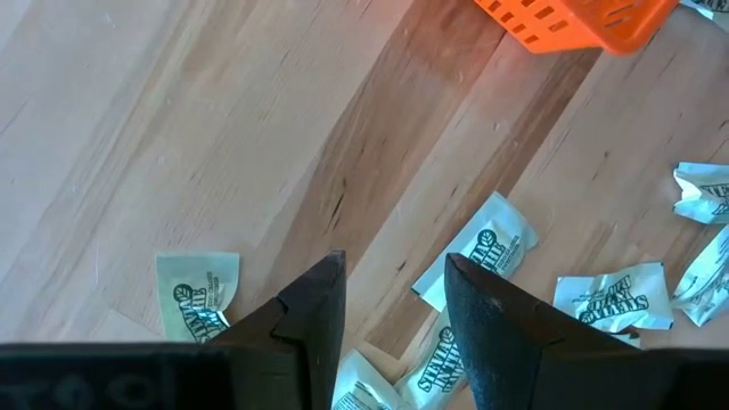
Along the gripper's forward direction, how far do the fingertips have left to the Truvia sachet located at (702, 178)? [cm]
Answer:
8.0
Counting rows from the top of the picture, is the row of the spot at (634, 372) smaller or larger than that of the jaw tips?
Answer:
larger
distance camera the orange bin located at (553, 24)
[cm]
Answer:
13.2
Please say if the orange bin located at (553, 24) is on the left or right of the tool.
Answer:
right
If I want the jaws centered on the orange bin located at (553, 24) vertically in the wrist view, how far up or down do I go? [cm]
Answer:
7.3 up
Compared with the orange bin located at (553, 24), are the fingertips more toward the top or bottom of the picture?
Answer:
bottom
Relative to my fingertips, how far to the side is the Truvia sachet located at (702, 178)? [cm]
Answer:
15.6 to the right
